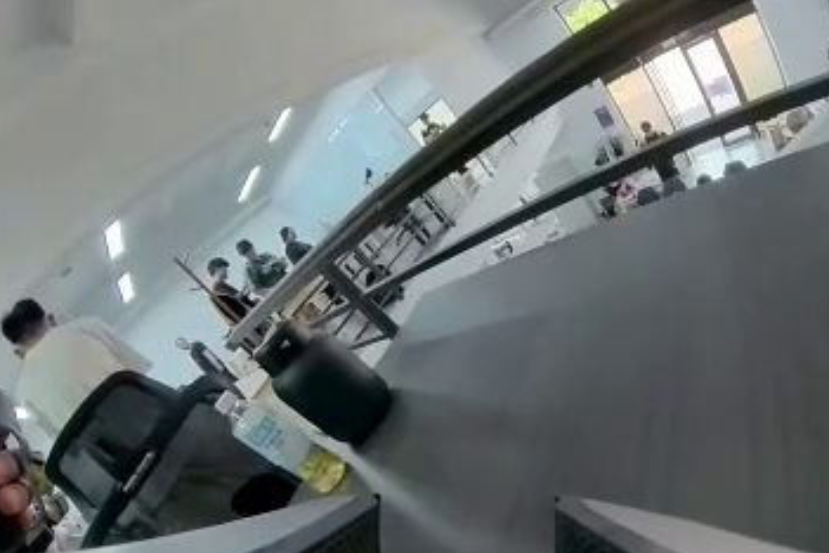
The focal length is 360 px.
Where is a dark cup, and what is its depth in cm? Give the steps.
Location: (324, 398)
Endpoints: (270, 338), (379, 425)
Size in the image = sqrt((379 - 270)^2 + (425 - 338)^2) = 139 px
True size: about 22.6 cm
Depth = focal length * true size / size in the image = 360 * 22.6 / 139 = 58.5 cm
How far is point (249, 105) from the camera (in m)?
2.383
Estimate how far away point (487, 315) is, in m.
0.629
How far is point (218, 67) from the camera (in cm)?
216.7
